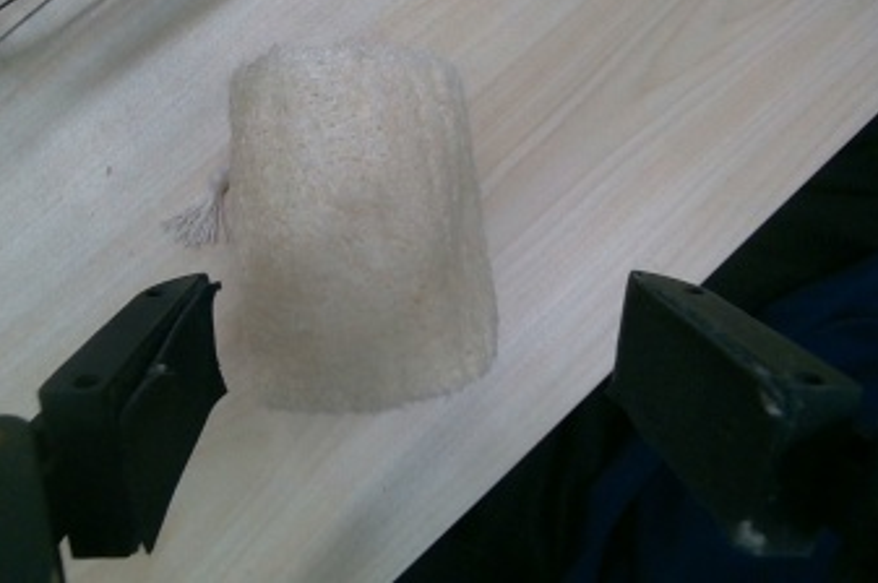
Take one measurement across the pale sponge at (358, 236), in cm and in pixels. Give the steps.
True size ≈ 7.6 cm
Opposite edges: (342, 47), (374, 410)
Size in pixels = √((374 - 342)² + (410 - 47)²) = 364 px
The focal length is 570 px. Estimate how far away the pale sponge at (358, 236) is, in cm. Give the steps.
Depth = focal length × true size / size in pixels = 570 × 7.6 / 364 = 11.9 cm
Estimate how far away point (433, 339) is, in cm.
11.9
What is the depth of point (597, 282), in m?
0.20
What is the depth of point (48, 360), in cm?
16.3
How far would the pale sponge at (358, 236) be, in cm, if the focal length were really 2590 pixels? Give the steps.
Depth = focal length × true size / size in pixels = 2590 × 7.6 / 364 = 54.1 cm
